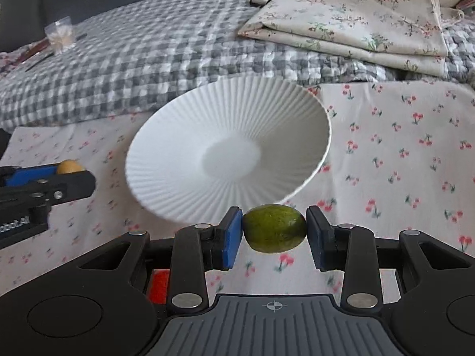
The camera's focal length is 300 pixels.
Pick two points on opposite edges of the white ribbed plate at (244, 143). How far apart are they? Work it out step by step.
Actual span ~ 21.0 cm
Edge pixels: (127, 182), (327, 115)
Span in pixels = sqrt((327 - 127)**2 + (182 - 115)**2) = 211 px
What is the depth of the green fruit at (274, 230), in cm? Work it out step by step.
Actual span ~ 2.3 cm
Edge pixels: (274, 204), (274, 253)
Span in pixels = 253 - 204 = 49 px
Distance from the camera = focal length * actual span / span in pixels = 300 * 2.3 / 49 = 14.1 cm
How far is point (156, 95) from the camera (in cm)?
40.9
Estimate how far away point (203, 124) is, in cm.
35.7
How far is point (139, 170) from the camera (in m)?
0.285
